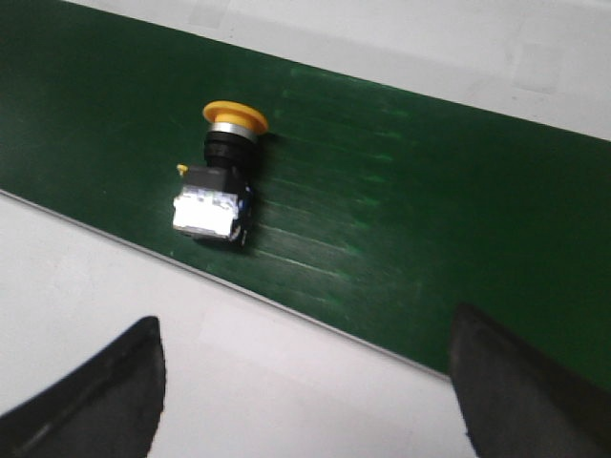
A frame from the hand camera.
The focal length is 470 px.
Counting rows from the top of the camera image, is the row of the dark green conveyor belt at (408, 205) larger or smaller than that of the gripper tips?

The row number is smaller for the dark green conveyor belt at (408, 205).

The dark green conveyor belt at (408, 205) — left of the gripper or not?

No

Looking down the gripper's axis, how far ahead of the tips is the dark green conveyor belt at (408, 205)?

The dark green conveyor belt at (408, 205) is 15.7 cm ahead.

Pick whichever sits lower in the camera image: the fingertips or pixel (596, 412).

In the camera image, pixel (596, 412) appears lower than the fingertips.

